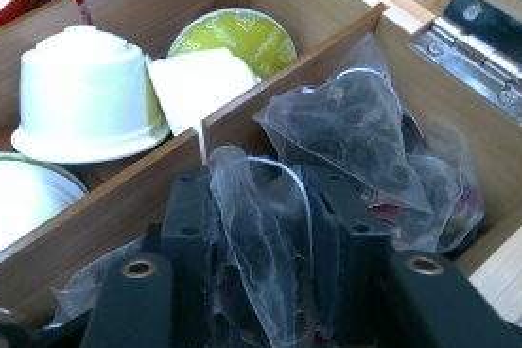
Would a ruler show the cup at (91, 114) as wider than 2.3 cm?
Yes.
